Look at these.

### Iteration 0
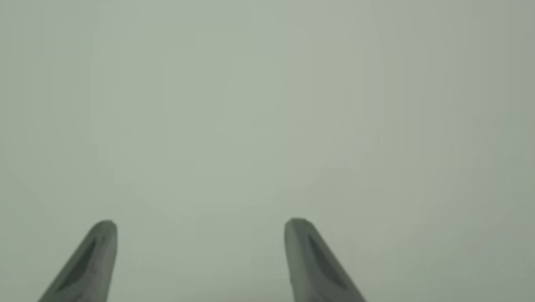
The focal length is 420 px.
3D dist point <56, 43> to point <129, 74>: 5 inches

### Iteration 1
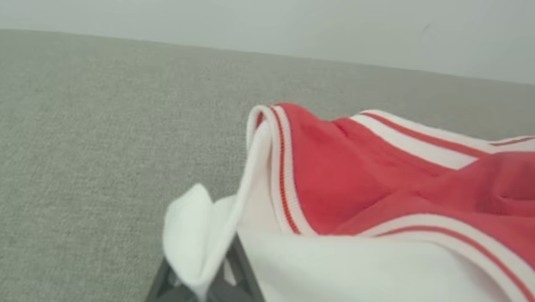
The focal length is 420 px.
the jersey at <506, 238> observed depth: 5 inches

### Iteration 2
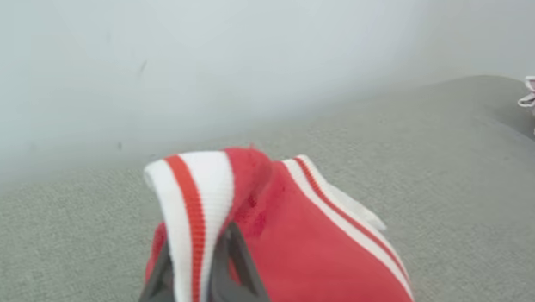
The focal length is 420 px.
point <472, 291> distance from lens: 10 inches
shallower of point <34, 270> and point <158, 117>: point <34, 270>
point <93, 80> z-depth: 16 inches
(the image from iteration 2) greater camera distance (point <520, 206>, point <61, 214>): point <520, 206>
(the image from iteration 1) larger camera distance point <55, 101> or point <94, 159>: point <55, 101>
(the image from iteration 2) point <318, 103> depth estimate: 25 inches
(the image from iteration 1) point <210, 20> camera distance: 23 inches
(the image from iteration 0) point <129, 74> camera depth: 22 inches
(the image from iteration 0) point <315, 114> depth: 20 inches
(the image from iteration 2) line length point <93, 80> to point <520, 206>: 15 inches
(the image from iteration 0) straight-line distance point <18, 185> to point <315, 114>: 19 inches
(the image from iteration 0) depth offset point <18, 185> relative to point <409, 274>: 4 inches
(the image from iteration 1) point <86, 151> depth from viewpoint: 9 inches
